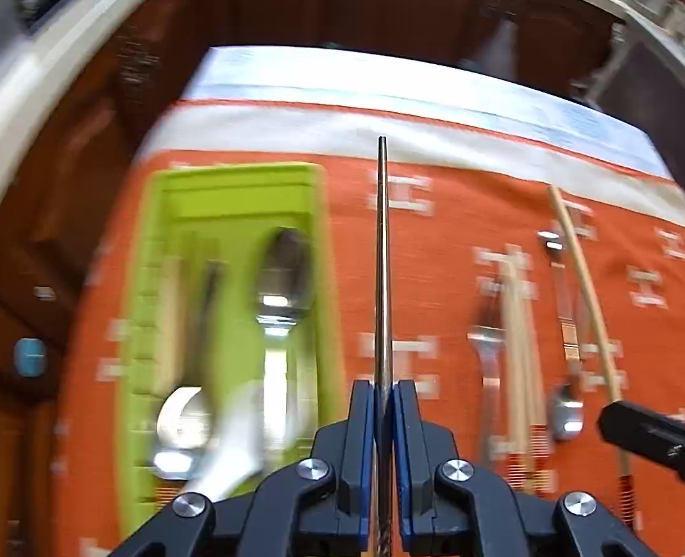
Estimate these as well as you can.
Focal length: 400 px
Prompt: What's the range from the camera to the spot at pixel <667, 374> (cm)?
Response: 26.3

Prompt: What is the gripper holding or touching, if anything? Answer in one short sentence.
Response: The gripper is holding a thin, dark metal stick that looks like a chopstick.

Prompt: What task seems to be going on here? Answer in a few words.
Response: Sorting utensils, likely into a tray

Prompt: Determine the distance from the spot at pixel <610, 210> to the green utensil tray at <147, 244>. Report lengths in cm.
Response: 43.9

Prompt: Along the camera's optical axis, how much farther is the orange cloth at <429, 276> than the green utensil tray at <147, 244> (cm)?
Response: 5.7

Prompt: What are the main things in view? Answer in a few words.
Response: Green tray, spoons, fork, chopsticks, patterned orange cloth, black gripper

